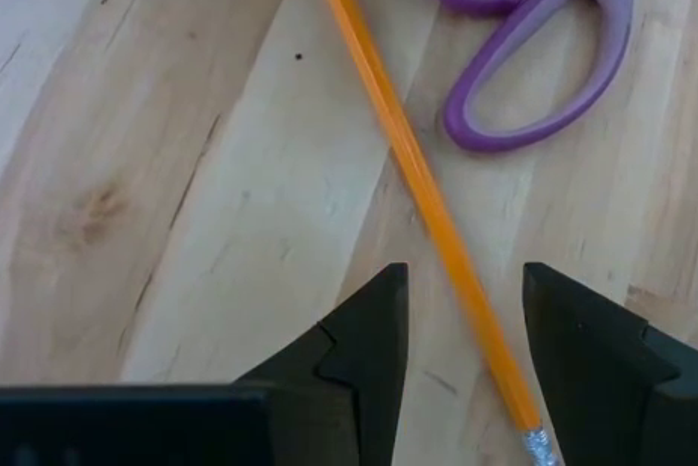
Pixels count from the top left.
If the left and right halves of the photo were swapped, would the pencil @ (457, 261) end up in the right half? no
Because of the pencil @ (457, 261), which side of the frame is the risky lane, right or left? right
